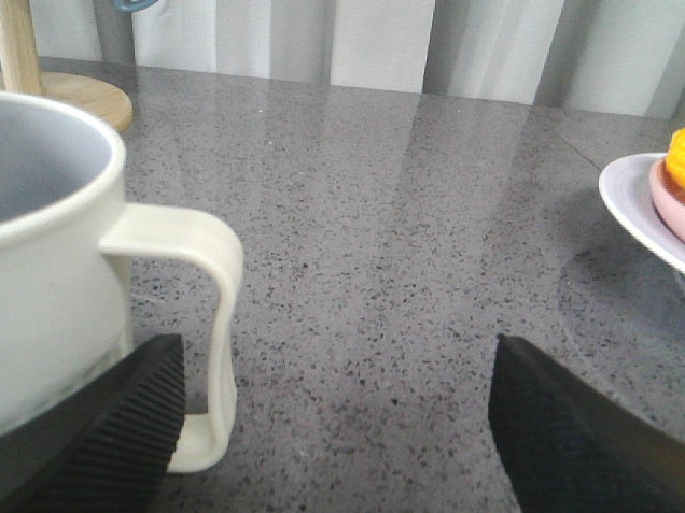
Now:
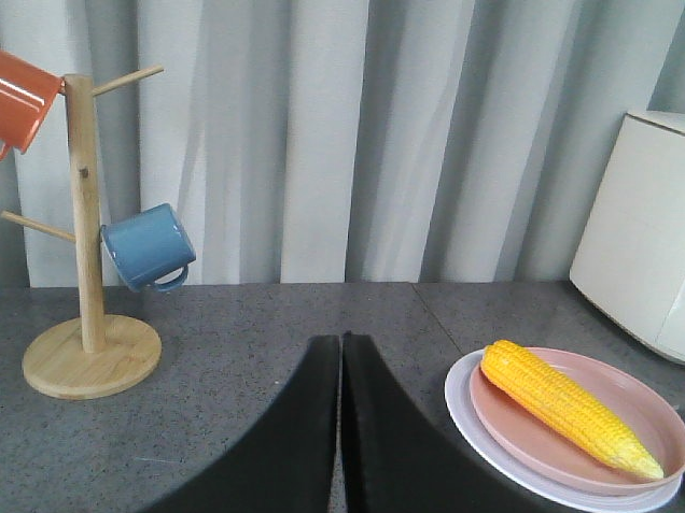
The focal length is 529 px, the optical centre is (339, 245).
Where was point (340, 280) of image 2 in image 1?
[416, 91]
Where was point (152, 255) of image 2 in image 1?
out of view
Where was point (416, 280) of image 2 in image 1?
[529, 102]
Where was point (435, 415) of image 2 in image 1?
[571, 239]
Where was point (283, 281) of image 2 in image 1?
[333, 83]
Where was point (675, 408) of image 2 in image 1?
out of view
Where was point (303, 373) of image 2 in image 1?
on the gripper
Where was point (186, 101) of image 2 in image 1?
out of view
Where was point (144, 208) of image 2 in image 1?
out of view
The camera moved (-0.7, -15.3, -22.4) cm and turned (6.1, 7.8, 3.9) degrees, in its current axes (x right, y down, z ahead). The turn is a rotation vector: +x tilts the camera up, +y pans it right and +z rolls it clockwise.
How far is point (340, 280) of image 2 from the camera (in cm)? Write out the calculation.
Match in image 1: (416, 91)
Lens distortion: small
Without the rotation = (416, 91) rotated by (-6.1, -7.8, -3.9) degrees = (334, 149)
Disparity in y = 149 - 280 = -131 px
Pixels from centre = 149 - 245 = -96 px
Depth = (focal length * move down - pixels from centre * move ahead) / disparity = (529 * (-15.3) - (-96) * (-22.4)) / (-131) = (-8093.7 - 2150.4) / (-131) = -10244.1 / (-131) = 78.2 cm
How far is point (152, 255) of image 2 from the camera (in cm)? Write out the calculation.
Match in image 1: out of view, so can't triangulate
Estimated depth: about 50.5 cm
